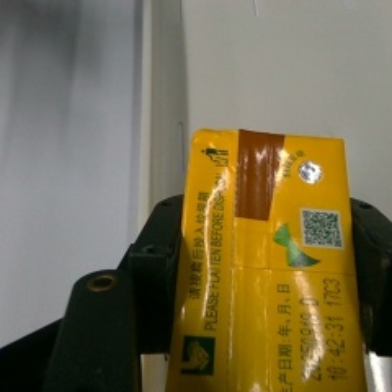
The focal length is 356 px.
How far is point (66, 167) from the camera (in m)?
0.21
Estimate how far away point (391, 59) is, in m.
0.23
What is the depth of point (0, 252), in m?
0.20
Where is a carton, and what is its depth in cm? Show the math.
Position in the image: (265, 270)
Endpoints: (182, 260), (353, 260)
Apparent size = 353 − 182 = 171 px
Actual size ≈ 3.9 cm
Distance from the camera = focal length × actual size ÷ apparent size = 356 × 3.9 ÷ 171 = 8.1 cm
